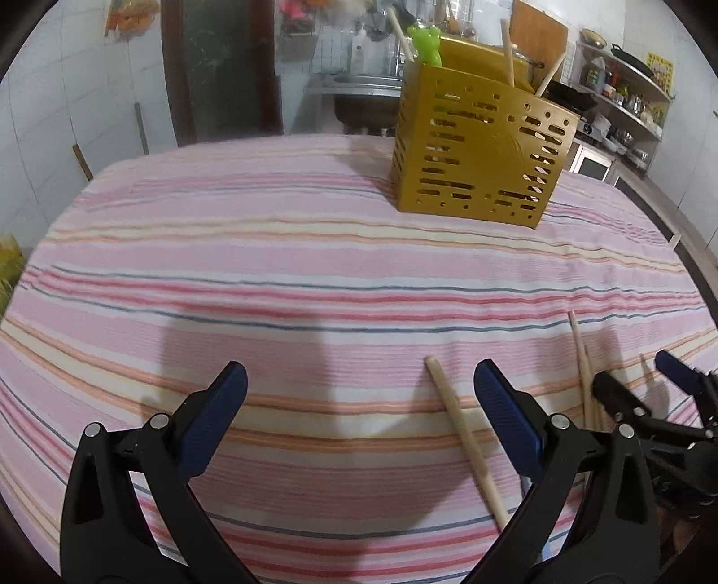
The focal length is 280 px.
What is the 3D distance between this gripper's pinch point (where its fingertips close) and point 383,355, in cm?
1.9

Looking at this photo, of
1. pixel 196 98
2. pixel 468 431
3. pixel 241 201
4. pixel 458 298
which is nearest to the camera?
pixel 468 431

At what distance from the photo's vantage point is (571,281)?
187 mm

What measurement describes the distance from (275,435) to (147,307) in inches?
4.85

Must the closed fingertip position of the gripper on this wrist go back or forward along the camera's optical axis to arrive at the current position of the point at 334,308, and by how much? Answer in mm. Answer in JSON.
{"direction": "forward", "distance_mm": 31}

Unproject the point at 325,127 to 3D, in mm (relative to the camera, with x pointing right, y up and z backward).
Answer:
(-131, 622, -959)

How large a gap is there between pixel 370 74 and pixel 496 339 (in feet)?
4.553

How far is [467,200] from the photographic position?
0.743ft

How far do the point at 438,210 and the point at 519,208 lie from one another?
84 mm

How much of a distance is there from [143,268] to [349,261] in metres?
0.164

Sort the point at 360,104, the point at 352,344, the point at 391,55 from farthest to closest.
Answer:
the point at 391,55
the point at 360,104
the point at 352,344

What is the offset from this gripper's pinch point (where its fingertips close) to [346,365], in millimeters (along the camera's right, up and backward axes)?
(-6, -6, -8)

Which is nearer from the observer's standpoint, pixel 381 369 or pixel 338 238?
pixel 381 369

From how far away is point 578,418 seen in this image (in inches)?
4.49

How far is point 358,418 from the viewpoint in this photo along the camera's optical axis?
0.397 ft

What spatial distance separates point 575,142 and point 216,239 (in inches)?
56.15

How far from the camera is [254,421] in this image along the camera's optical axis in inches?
4.53

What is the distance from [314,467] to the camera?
0.341 feet

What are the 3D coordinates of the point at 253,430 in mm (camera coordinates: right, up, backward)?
(-50, -68, -112)

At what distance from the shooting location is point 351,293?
0.558ft

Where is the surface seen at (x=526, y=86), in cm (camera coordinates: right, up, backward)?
(17.6, 20.9, -19.3)

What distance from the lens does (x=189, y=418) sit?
6.6 cm

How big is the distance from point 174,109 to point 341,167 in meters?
1.556

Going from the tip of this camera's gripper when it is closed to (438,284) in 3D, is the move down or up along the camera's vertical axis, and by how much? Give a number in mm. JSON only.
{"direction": "up", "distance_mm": 36}

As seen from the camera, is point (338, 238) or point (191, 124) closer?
point (338, 238)

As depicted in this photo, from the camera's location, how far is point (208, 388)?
0.083 meters

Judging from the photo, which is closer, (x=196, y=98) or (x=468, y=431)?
(x=468, y=431)
